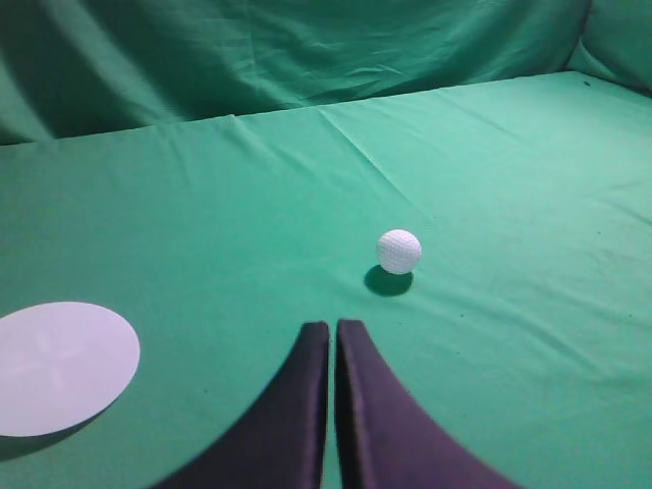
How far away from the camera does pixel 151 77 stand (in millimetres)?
712

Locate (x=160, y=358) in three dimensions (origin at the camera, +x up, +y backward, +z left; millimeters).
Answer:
(-98, -376, 124)

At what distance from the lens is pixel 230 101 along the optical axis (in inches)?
30.60

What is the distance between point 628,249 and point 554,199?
0.330 feet

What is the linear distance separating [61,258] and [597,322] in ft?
1.56

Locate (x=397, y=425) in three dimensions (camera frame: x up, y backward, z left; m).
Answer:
(-0.030, -0.076, -0.011)

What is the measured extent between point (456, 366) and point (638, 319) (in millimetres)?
172

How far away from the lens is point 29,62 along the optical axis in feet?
2.09

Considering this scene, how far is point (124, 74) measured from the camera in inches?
27.32

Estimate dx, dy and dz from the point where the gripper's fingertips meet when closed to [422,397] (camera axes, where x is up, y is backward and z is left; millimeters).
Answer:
(-89, -234, -65)

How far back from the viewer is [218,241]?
49.6cm

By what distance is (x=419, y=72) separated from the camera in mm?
880

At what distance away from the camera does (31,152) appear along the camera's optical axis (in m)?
0.64

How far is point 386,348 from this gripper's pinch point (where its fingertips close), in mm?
279

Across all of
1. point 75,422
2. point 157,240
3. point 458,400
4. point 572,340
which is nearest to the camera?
point 75,422

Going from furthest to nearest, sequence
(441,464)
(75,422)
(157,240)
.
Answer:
(157,240)
(75,422)
(441,464)

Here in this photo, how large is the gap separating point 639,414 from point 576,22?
829mm

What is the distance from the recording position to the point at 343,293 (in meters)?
0.44

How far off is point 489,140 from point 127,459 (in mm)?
595

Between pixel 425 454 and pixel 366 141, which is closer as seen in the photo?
pixel 425 454

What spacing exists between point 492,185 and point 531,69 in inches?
19.11

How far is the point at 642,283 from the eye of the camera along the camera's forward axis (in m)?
0.46

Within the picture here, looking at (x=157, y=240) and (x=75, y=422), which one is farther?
(x=157, y=240)

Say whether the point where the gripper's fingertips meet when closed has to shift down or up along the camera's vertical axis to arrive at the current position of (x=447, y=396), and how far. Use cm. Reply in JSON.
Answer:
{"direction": "down", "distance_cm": 8.8}

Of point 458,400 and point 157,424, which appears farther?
point 458,400

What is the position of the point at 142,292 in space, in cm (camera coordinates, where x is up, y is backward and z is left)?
(-5.7, -43.3, 15.8)

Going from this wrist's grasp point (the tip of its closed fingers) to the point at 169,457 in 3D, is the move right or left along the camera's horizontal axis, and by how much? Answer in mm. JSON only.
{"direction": "left", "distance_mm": 99}
